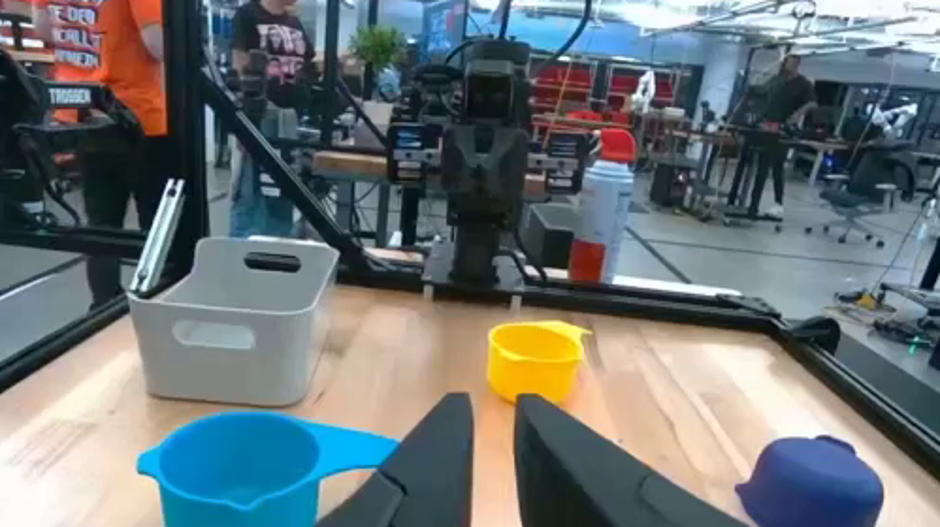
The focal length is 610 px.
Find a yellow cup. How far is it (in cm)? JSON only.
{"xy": [530, 362], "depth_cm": 48.7}
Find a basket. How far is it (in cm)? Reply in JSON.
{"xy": [232, 332], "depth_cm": 43.9}
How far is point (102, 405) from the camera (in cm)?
43.4
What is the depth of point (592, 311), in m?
0.724
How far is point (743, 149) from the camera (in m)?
4.609
